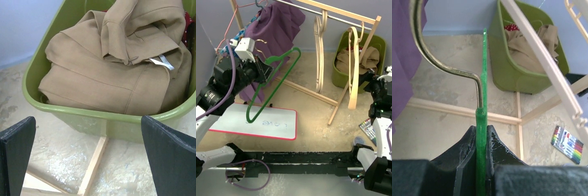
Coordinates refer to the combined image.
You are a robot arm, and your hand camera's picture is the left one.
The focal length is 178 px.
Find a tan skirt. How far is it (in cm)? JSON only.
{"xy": [109, 77], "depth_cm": 26.7}
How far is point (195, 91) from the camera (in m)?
0.20
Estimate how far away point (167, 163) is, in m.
0.10
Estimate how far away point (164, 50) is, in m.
0.24
